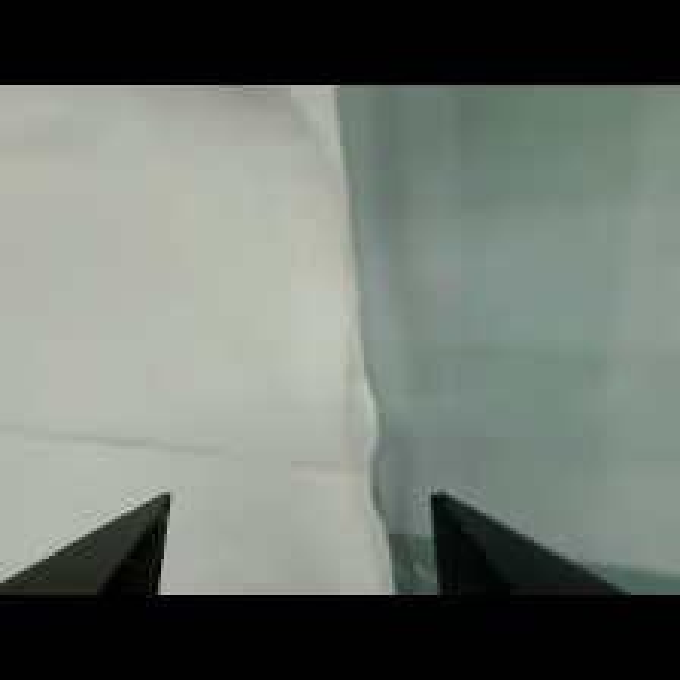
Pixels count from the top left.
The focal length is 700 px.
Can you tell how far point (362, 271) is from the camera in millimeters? Depth: 223mm.
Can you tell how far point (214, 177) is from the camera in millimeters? Depth: 228mm.
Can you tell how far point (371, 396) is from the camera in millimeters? Depth: 246mm.
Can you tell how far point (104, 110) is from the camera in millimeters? Depth: 233mm.
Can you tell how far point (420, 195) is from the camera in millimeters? Depth: 203mm.
